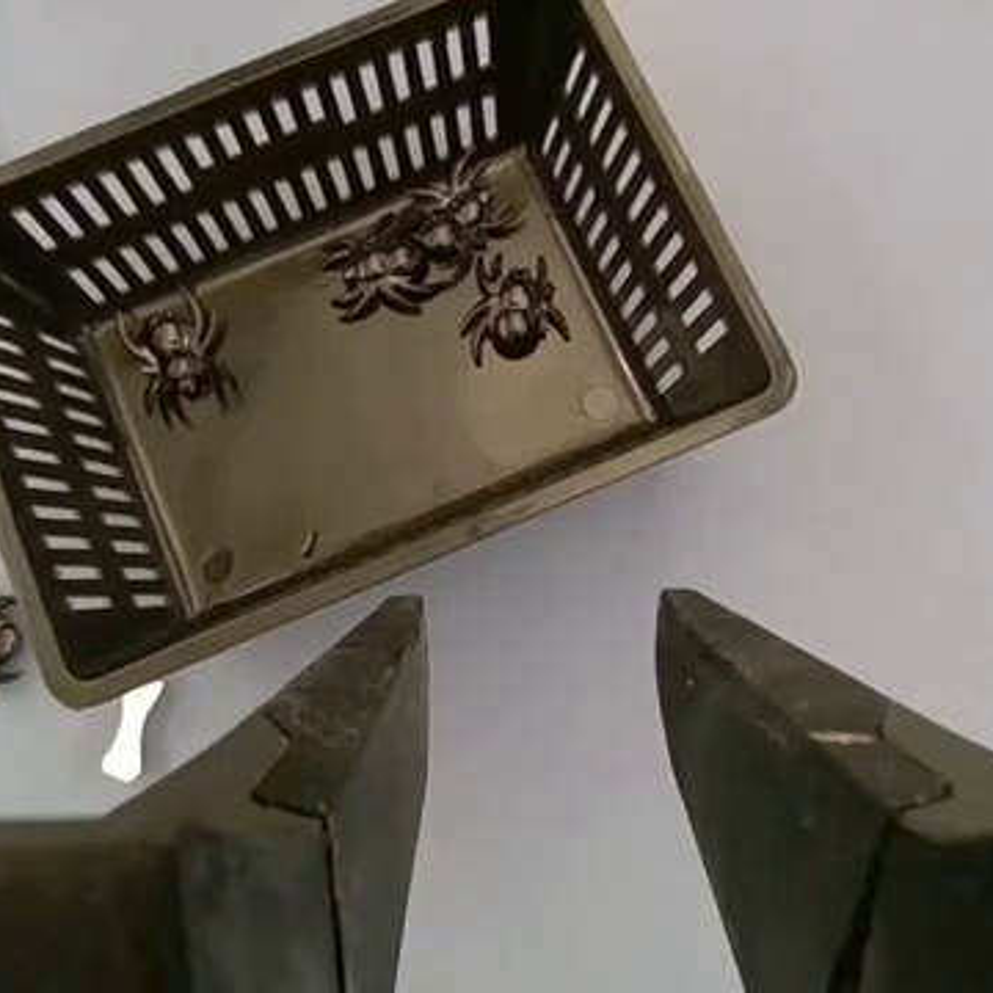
The along-axis distance from the fingertips to the black tray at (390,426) works out to 125 mm.
Moving straight along its axis, the tool tip reaches the level of the dark plastic spider at (514,315) after 134 mm.
In the pointing direction, the distance still to close between the jaws and the black basket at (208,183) is 126 mm.
